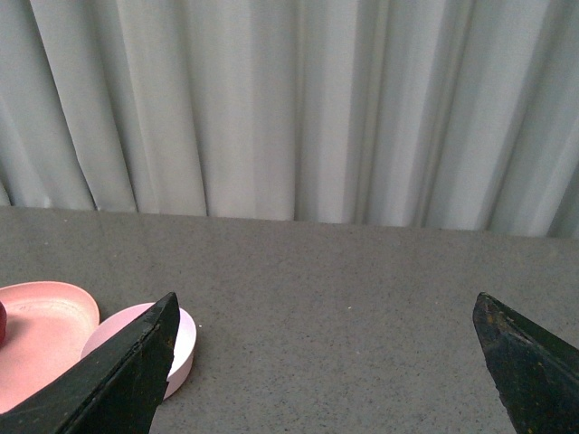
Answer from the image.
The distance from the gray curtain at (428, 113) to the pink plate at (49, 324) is 64.8 centimetres.
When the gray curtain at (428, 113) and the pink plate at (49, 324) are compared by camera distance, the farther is the gray curtain.
